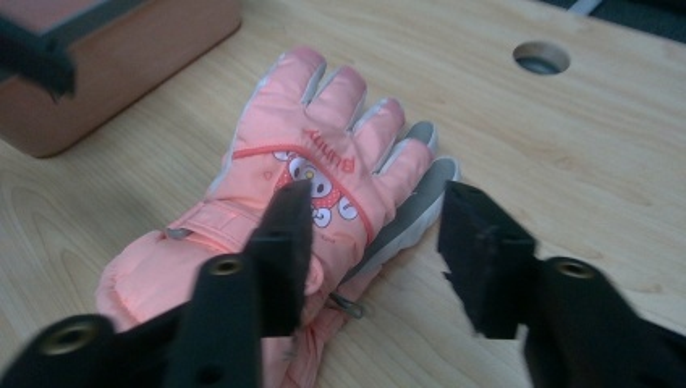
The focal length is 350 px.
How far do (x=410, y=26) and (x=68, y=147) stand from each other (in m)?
0.34

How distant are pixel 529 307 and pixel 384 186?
12.0 cm

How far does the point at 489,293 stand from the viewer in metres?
0.08

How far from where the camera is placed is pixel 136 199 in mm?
273

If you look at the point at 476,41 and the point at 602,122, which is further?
the point at 476,41

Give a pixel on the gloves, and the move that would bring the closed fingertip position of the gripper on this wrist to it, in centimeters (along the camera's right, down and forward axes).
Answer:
[324,194], offset (-1.8, -0.6, 6.1)

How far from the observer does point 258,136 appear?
0.17 m

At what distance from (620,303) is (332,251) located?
0.379 ft

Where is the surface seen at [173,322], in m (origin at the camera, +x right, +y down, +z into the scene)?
(-0.031, 0.023, 0.063)

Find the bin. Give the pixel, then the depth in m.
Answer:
(99, 89), 0.299 m

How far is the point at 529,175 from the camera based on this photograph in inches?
10.14

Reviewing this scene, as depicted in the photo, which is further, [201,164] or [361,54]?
[361,54]

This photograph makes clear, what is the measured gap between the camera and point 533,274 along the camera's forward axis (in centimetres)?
7.4

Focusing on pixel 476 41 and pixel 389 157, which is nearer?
pixel 389 157

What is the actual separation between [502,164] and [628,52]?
0.18m

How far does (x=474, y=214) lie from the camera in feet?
0.28

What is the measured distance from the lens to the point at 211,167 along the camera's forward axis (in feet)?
0.93

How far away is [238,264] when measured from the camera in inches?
2.77

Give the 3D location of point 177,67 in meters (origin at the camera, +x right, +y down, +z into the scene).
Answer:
(-0.164, -0.125, 0.347)
